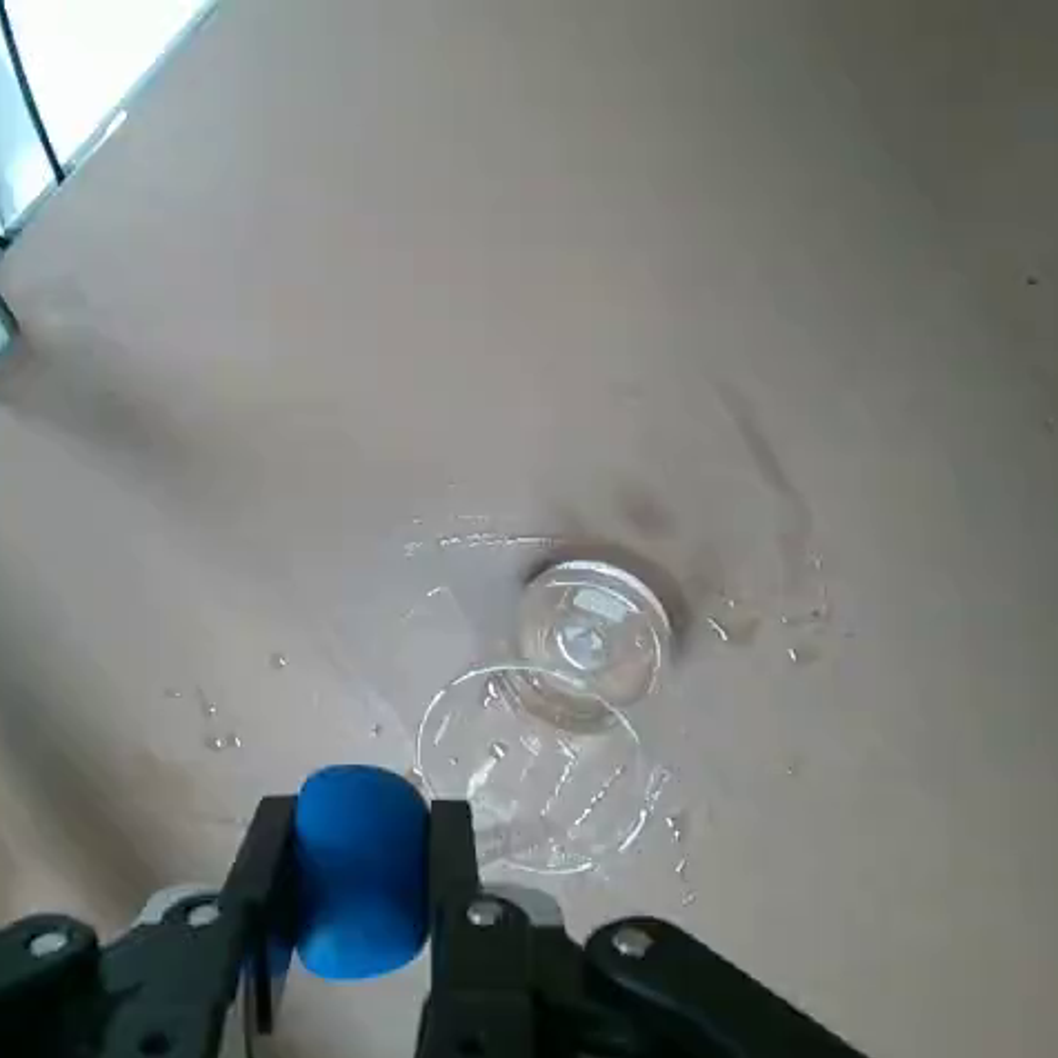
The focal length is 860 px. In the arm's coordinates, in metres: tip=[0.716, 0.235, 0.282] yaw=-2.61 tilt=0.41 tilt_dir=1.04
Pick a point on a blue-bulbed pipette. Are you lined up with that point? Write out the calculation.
Blue-bulbed pipette: at (363, 901)
Going straight down, the gripper lands at: (612, 482)
Error right in the image: about 0.009 m (as if seen from straight overhead; perspective puts the point's pixel left of the landing spot)
Error up in the image: about 0.007 m (as if seen from straight overhead; perspective puts the point's pixel below the landing spot)
Image right, in the arm's axes = (cos(yaw), sin(yaw)) = (cos(-2.61), sin(-2.61)) = (-0.862, -0.507)
Image up, in the arm's axes = (-sin(yaw), cos(yaw)) = (0.507, -0.862)
Move = error right * image right + error up * image up = 0.009 * (-0.862, -0.507) + 0.007 * (0.507, -0.862) = (-0.004, -0.011) m
Goal = tip + move = (0.716, 0.235) + (-0.004, -0.011) = (0.712, 0.224) m
Distance to move = sqrt((-0.004)^2 + (-0.011)^2) = 0.012 m
Lined up (within 0.02 m)? 0.012 < 0.02, so yes
